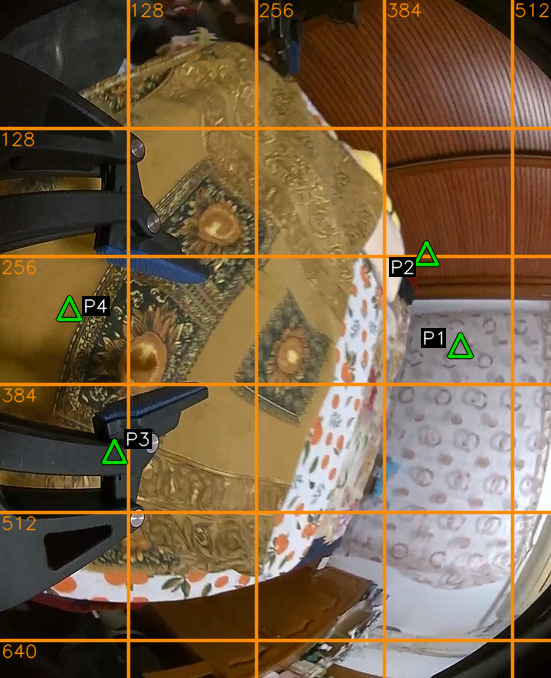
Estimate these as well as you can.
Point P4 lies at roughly 0.106 metres from the camera.
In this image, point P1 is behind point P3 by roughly 1.687 metres.
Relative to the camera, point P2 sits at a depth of 1.059 metres.
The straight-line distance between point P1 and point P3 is 2.335 metres.
